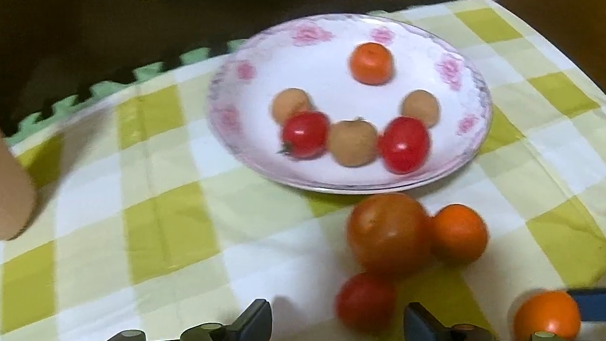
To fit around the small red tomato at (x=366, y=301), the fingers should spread 28 mm.
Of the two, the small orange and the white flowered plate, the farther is the white flowered plate.
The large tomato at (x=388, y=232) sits 164 mm from the camera.
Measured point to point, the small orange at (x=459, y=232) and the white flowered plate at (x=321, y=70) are 170 mm apart.
